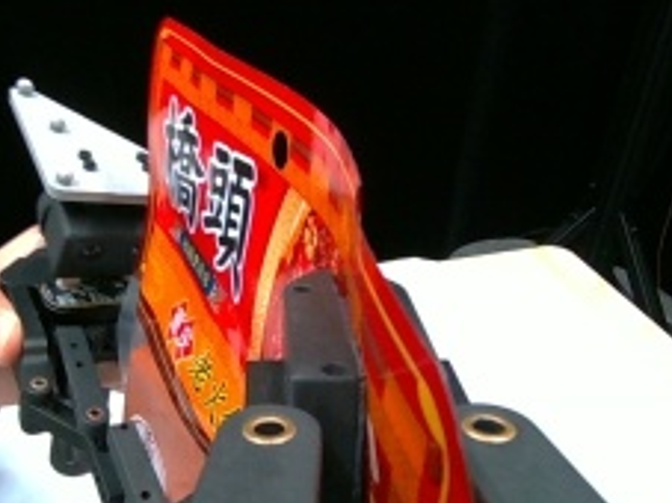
From the viewpoint of this photo, the point at (119, 22) is 105.0 cm away.
The Euclidean distance from the point at (205, 335) to the point at (611, 211) measures 154.3 cm.
The picture puts the point at (359, 463) at a depth of 8.0 cm.
The segment joining the point at (359, 463) and the point at (119, 22) has a length of 111.1 cm.
Of the point at (534, 128) and the point at (205, 335), the one farther from the camera is the point at (534, 128).
